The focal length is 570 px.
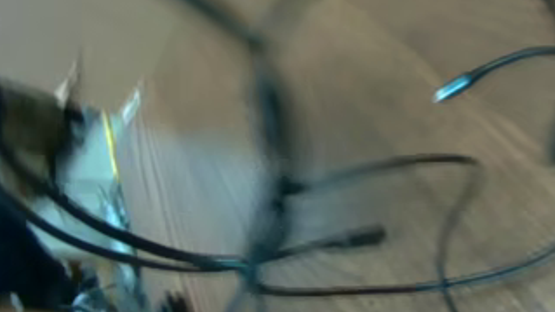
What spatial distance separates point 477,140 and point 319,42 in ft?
0.810

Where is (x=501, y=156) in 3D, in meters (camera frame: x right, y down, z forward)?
(0.155, 0.000, 0.373)

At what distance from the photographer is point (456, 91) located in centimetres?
42.3

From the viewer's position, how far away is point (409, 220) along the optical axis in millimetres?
424

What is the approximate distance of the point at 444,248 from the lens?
1.280 feet

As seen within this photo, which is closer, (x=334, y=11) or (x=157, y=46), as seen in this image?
(x=334, y=11)

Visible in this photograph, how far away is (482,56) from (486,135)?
65 millimetres

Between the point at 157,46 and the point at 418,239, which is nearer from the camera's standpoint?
the point at 418,239

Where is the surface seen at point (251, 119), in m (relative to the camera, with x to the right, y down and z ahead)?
(-0.027, -0.042, 0.655)

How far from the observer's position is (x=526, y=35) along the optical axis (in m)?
0.385

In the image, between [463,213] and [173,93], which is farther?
[173,93]

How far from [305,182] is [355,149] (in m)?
0.068

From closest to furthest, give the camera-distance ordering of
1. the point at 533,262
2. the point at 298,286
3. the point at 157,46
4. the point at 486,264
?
the point at 533,262 < the point at 486,264 < the point at 298,286 < the point at 157,46

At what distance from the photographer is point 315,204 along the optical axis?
51.8cm

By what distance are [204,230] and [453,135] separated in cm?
34.2

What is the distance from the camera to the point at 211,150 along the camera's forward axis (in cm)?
70.9

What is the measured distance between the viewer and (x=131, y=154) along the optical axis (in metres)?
0.913

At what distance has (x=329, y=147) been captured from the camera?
52.7 centimetres

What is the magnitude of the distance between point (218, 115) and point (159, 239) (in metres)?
0.175

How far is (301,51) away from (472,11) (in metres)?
0.222

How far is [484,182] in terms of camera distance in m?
0.379

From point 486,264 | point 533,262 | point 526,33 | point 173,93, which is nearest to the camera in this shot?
point 533,262

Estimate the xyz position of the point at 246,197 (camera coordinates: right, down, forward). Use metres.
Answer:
(-0.031, 0.044, 0.613)
